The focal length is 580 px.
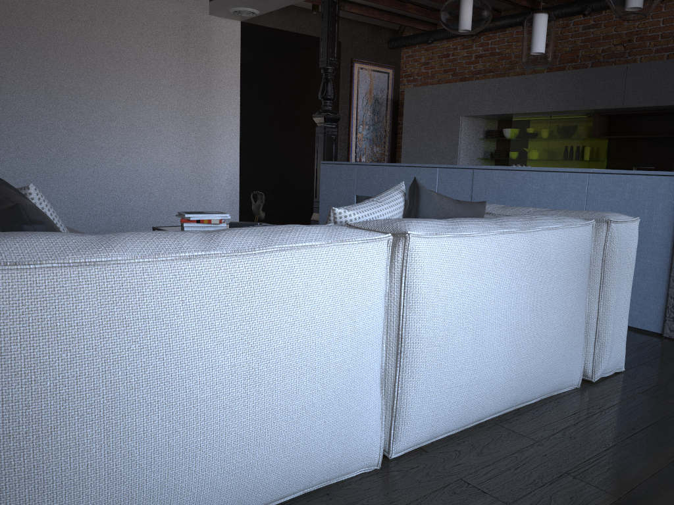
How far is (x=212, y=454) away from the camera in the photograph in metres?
1.20

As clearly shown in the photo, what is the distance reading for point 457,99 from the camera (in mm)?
6790

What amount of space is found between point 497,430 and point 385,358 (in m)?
0.52

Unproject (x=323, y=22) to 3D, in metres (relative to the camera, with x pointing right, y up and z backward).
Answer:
(-0.12, 2.12, -5.27)

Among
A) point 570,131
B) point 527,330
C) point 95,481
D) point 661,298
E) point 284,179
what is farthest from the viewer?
point 284,179

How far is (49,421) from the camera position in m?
1.01

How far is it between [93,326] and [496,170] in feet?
10.2

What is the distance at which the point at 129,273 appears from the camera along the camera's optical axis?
43.3 inches

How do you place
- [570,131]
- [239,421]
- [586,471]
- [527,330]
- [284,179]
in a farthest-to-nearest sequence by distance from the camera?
[284,179] > [570,131] > [527,330] > [586,471] > [239,421]

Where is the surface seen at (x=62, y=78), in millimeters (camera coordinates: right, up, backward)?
(-2672, 1730, -5676)

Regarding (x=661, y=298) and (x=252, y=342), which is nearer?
(x=252, y=342)

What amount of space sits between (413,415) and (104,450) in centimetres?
87

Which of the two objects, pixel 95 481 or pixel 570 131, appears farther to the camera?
pixel 570 131

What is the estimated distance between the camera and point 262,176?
946 cm

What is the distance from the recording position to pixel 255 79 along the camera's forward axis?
30.9ft

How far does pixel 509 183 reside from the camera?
12.0 feet

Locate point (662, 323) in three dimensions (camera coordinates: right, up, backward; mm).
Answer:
(1672, -344, -2999)

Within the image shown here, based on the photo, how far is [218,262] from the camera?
3.99 ft

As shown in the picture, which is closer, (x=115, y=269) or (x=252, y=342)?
(x=115, y=269)

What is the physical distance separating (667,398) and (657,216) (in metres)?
1.16

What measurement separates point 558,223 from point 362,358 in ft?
3.32

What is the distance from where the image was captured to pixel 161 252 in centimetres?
116

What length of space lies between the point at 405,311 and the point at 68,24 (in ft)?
17.9
